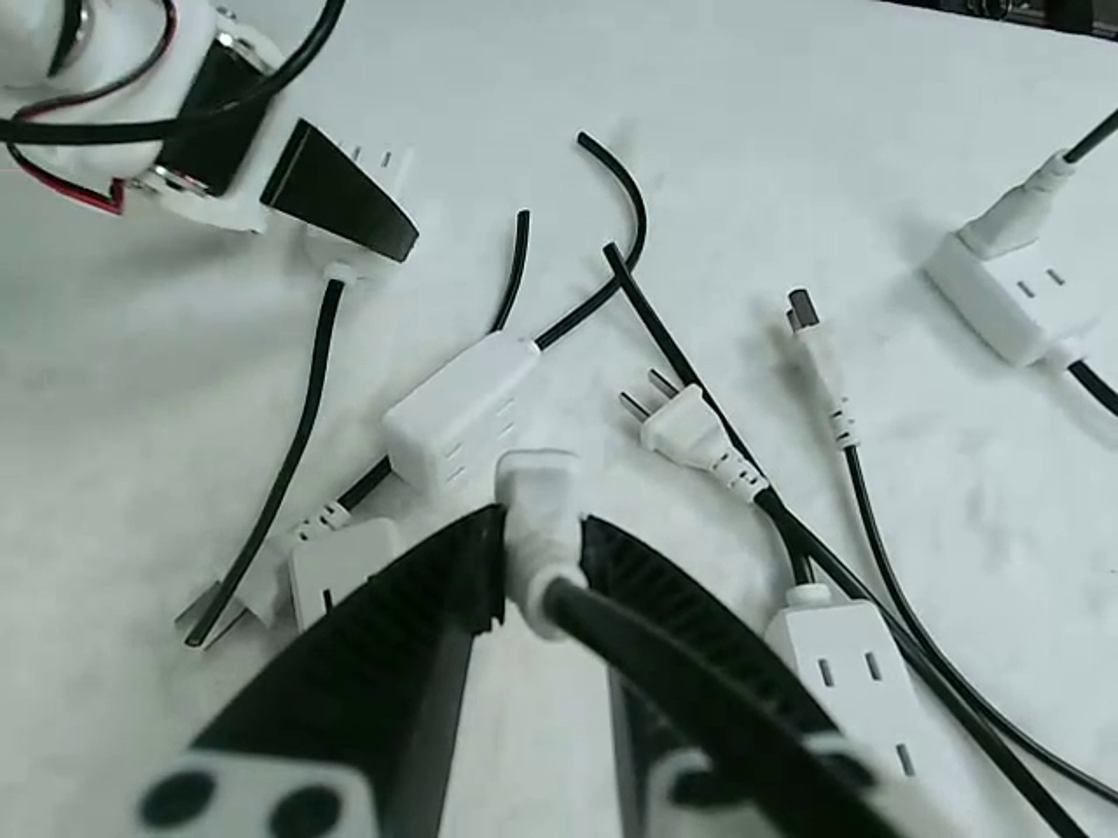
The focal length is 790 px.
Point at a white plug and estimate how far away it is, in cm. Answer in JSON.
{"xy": [538, 524], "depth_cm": 12.1}
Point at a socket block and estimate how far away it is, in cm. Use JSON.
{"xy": [458, 411], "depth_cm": 22.1}
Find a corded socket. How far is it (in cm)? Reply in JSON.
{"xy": [1014, 288], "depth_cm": 25.2}
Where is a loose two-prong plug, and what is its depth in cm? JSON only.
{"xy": [690, 430], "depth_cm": 23.8}
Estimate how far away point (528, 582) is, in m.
0.11
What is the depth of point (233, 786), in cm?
7.1
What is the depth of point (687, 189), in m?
0.30
